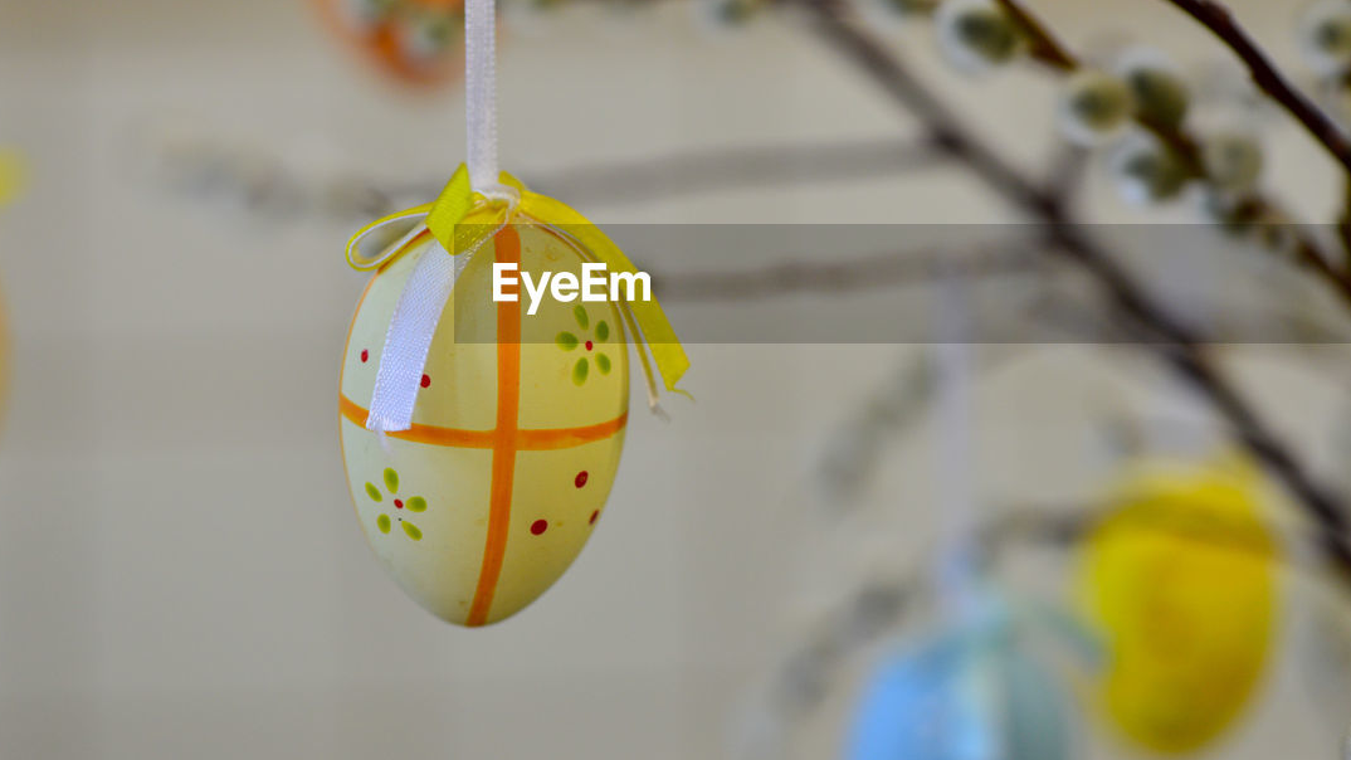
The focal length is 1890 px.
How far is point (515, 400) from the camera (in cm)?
24.0
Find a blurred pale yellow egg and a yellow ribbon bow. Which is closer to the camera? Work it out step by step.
Blurred pale yellow egg: at (1180, 602), depth ≈ 40.7 cm
Yellow ribbon bow: at (530, 209), depth ≈ 24.6 cm
Depths: 24.6 < 40.7
Answer: yellow ribbon bow
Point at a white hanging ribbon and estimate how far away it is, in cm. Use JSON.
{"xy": [482, 121], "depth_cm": 24.3}
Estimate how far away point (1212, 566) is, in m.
0.408
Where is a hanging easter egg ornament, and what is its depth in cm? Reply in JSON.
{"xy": [487, 352], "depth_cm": 23.9}
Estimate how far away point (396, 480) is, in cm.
24.2
